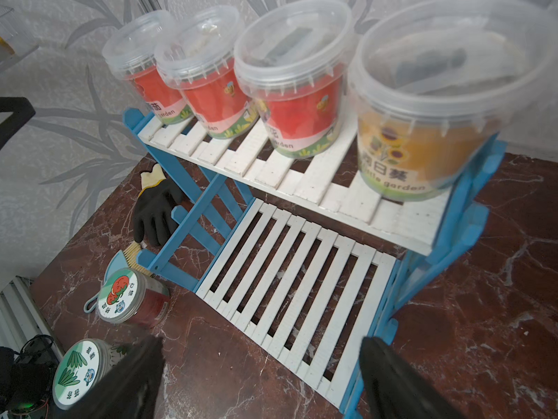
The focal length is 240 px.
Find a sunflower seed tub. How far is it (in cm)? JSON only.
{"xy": [441, 108], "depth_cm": 8.1}
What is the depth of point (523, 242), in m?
0.345
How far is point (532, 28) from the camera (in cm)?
8.4
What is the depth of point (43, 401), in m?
0.416
